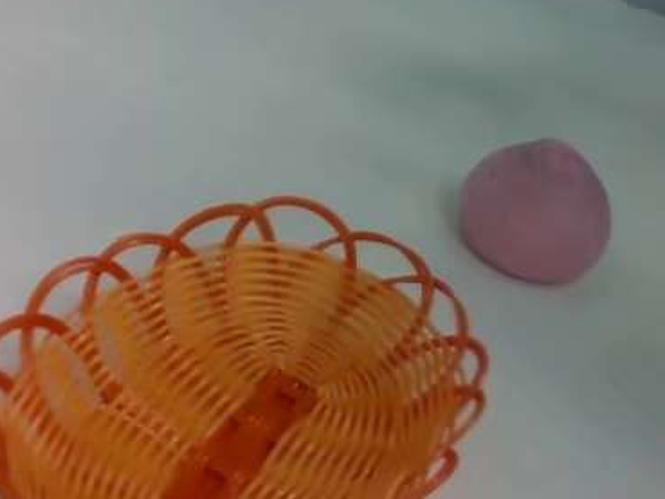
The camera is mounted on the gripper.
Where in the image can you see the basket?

224,399

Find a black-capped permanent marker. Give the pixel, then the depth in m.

I can't find the black-capped permanent marker in this picture.

